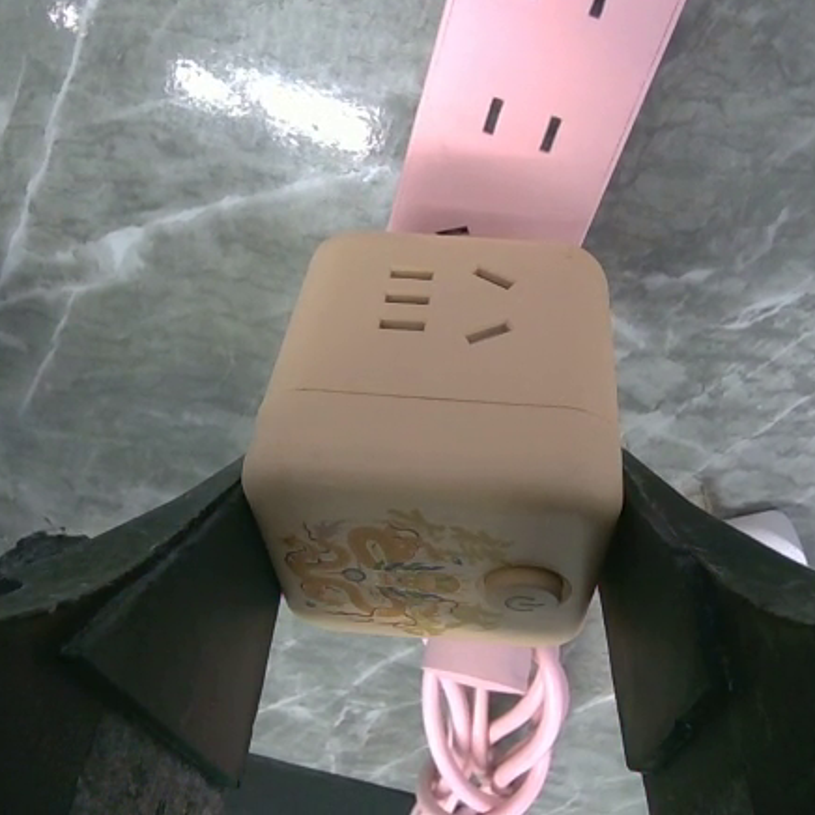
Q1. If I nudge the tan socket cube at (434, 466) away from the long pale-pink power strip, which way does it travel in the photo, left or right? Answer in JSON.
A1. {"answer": "left"}

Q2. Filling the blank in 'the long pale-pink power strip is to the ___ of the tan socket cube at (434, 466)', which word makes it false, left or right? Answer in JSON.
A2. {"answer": "left"}

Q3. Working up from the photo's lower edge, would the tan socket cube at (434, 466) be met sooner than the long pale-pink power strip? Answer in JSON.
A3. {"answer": "yes"}

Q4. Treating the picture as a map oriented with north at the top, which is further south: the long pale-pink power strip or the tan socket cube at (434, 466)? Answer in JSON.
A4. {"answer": "the tan socket cube"}

